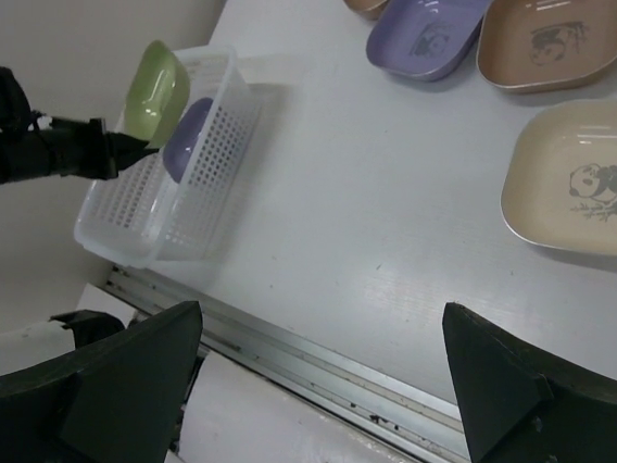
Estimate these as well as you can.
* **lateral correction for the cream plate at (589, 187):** Right.
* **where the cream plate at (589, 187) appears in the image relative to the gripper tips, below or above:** Above.
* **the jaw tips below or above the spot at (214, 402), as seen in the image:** Above.
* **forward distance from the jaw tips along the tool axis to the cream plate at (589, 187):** 223 millimeters.
